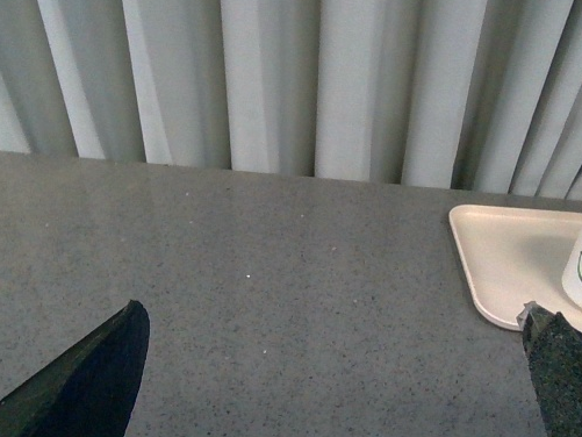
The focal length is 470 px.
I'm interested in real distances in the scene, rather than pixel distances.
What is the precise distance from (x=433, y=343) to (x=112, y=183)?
49.7cm

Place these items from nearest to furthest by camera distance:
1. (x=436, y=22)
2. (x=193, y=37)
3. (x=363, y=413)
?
1. (x=363, y=413)
2. (x=436, y=22)
3. (x=193, y=37)

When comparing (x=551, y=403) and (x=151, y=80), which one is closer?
(x=551, y=403)

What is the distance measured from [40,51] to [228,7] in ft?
1.00

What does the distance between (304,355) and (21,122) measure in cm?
60.8

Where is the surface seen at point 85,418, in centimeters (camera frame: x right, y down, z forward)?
(-3.4, 3.3, 7.5)

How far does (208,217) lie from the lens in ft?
1.95

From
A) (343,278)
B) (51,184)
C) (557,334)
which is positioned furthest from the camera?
(51,184)

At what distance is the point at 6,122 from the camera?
717 millimetres

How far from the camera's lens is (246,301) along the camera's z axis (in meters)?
0.46

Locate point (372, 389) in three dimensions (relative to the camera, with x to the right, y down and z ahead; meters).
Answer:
(0.065, 0.137, 0.368)

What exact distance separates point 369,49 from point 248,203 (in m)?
0.25

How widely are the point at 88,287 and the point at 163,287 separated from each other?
76 mm

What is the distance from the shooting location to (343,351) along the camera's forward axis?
40.2cm

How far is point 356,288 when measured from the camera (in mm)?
476

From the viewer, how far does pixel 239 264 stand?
1.665 ft

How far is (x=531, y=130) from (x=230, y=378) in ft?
1.67

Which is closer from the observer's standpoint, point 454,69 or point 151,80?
point 454,69

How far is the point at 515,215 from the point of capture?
0.60 meters

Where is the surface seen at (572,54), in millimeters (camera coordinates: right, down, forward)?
(331, -194, 544)

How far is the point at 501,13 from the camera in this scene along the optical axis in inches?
22.02

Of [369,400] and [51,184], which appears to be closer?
[369,400]

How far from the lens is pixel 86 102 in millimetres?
669
